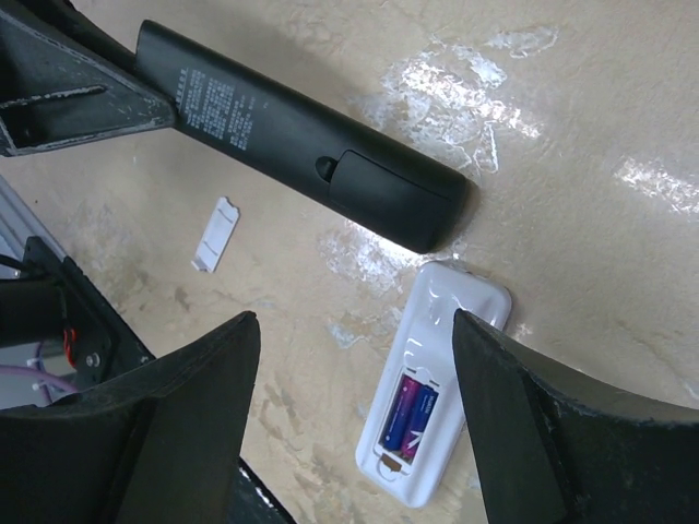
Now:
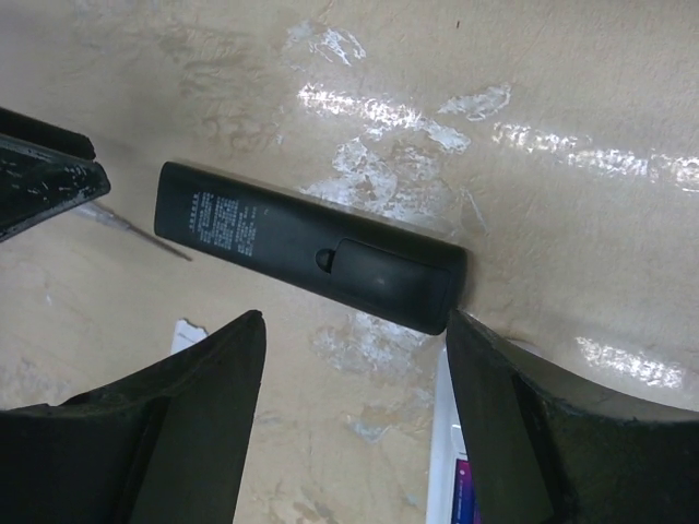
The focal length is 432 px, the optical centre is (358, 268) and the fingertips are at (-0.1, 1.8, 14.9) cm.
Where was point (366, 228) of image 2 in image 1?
[375, 143]
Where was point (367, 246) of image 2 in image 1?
[371, 161]
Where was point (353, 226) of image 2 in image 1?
[362, 138]
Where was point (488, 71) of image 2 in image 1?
[542, 10]
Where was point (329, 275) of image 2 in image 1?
[328, 184]
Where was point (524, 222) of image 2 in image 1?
[535, 166]
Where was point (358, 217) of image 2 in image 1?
[378, 133]
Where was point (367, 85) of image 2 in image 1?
[429, 9]
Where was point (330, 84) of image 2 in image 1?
[397, 4]
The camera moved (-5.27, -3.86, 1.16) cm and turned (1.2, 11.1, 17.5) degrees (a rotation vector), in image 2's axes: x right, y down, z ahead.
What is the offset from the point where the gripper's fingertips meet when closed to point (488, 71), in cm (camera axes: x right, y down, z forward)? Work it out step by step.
Match in image 1: (542, 10)
Lens distortion: small
Without the rotation = (542, 10) rotated by (-1.2, -11.1, -17.5) degrees = (371, 4)
Shift in x = 371 - 488 = -117 px
Pixels from centre = 371 - 358 = 13 px
Depth = (focal length * move right - pixels from centre * move ahead) / shift = (432 * (-5.27) - 13 * 1.16) / (-117) = (-2276.64 - 15.08) / (-117) = -2291.72 / (-117) = 19.6 cm
Right of the camera = (x - centre x) * depth / focal length = (488 - 358) * 19.6 / 432 = 5.9 cm
Down from the camera = (y - centre y) * depth / focal length = (71 - 268) * 19.6 / 432 = -8.9 cm
From the fingertips = (right, down, depth) - fingertips = (5.9, -8.9, 19.6) - (-0.1, 1.8, 14.9) = (6.0, -10.7, 4.7) cm
Would the fingertips close on that exact spot? no
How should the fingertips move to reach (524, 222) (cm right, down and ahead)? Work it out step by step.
Match in image 1: (535, 166)
Lens distortion: small
Without the rotation = (535, 166) rotated by (-1.2, -11.1, -17.5) degrees = (409, 147)
Shift in x = 409 - 524 = -115 px
Pixels from centre = 409 - 358 = 51 px
Depth = (focal length * move right - pixels from centre * move ahead) / shift = (432 * (-5.27) - 51 * 1.16) / (-115) = (-2276.64 - 59.16) / (-115) = -2335.8 / (-115) = 20.3 cm
Right of the camera = (x - centre x) * depth / focal length = (524 - 358) * 20.3 / 432 = 7.8 cm
Down from the camera = (y - centre y) * depth / focal length = (222 - 268) * 20.3 / 432 = -2.2 cm
From the fingertips = (right, down, depth) - fingertips = (7.8, -2.2, 20.3) - (-0.1, 1.8, 14.9) = (7.9, -4.0, 5.4) cm
Would the fingertips close on that exact spot? no
